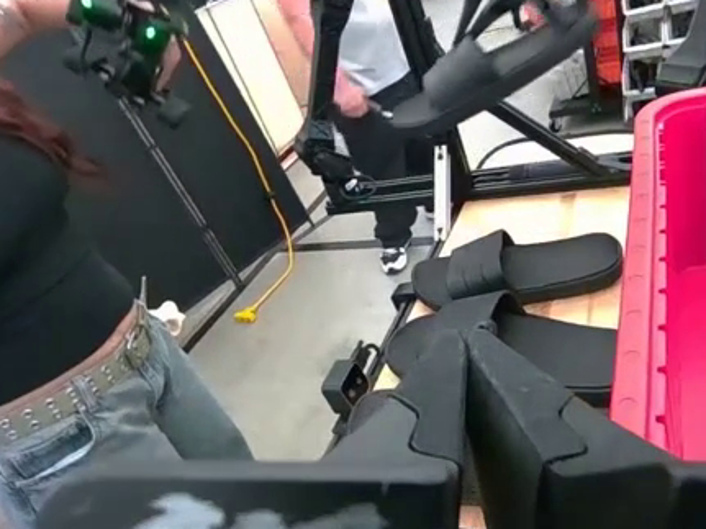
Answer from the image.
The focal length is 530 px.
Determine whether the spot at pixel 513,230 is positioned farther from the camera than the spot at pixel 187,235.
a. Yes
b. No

b

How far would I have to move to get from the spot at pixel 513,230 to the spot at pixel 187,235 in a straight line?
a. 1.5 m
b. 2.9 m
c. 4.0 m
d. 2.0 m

d

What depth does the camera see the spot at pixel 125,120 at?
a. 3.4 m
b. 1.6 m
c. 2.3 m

c

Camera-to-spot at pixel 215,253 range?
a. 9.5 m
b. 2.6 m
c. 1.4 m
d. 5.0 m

b

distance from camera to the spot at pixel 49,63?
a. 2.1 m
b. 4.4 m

a

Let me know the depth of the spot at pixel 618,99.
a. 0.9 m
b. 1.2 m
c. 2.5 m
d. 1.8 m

c

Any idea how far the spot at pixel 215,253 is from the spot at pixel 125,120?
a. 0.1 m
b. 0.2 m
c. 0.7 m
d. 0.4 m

c

